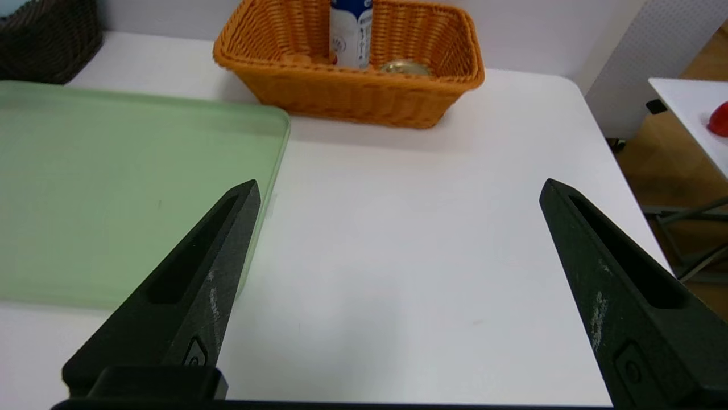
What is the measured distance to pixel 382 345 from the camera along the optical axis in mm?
292

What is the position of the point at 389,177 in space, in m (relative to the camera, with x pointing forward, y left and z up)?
(0.410, -0.025, 0.035)

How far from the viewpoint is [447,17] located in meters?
0.490

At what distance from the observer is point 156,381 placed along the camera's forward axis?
0.198 ft

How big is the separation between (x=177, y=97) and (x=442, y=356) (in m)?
0.422

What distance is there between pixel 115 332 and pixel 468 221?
34.4 centimetres

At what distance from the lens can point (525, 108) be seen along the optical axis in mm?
512

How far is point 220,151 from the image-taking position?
0.413 meters

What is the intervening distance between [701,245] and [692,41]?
71.7cm

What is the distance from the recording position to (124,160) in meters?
0.392

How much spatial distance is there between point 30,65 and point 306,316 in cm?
45.4

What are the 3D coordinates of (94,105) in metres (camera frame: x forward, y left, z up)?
(0.449, 0.333, 0.128)

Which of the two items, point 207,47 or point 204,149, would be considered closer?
point 204,149

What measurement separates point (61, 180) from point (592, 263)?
45.6 cm

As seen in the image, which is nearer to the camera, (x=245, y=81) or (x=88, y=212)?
(x=88, y=212)

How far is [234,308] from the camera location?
30.0 centimetres

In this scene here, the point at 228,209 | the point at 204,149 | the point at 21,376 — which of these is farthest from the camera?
the point at 204,149

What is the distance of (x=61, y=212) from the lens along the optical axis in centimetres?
34.2

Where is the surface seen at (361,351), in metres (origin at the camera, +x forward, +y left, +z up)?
(0.287, 0.004, -0.110)

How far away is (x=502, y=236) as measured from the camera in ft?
1.214

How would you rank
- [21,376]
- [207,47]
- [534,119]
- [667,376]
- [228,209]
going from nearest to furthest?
[667,376]
[228,209]
[21,376]
[534,119]
[207,47]

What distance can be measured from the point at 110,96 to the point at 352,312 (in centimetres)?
40.8

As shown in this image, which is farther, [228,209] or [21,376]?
[21,376]
